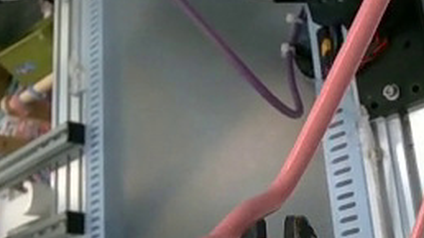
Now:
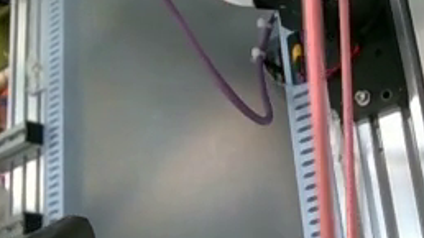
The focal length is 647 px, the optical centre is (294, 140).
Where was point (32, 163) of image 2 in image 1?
[75, 162]
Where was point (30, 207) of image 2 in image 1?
[74, 206]
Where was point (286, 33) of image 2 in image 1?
[315, 28]
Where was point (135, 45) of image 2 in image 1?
[170, 44]
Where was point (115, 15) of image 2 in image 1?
[151, 15]
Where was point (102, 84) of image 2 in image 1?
[140, 84]
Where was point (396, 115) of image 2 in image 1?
out of view
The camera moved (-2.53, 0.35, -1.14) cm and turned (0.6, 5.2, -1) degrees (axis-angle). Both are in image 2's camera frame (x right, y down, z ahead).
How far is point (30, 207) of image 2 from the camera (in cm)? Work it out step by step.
Match in image 1: (74, 206)
Lens distortion: small
With the camera's turn undone = (74, 206) rotated by (-0.6, -5.2, 1) degrees = (5, 211)
Shift in x = 5 − 30 = -25 px
Pixels from centre = 5 − 294 = -289 px
Depth = (focal length × move right − pixels from centre × move ahead) ÷ shift = (647 × (-2.53) − (-289) × (-1.14)) ÷ (-25) = (-1636.91 − 329.46) ÷ (-25) = -1966.37 ÷ (-25) = 78.7 cm
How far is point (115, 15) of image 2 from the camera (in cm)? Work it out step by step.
Match in image 1: (151, 15)
Lens distortion: small
With the camera's turn undone = (151, 15) rotated by (-0.6, -5.2, 1) degrees = (91, 16)
Shift in x = 91 − 115 = -24 px
Pixels from centre = 91 − 294 = -203 px
Depth = (focal length × move right − pixels from centre × move ahead) ÷ shift = (647 × (-2.53) − (-203) × (-1.14)) ÷ (-24) = (-1636.91 − 231.42) ÷ (-24) = -1868.33 ÷ (-24) = 77.8 cm
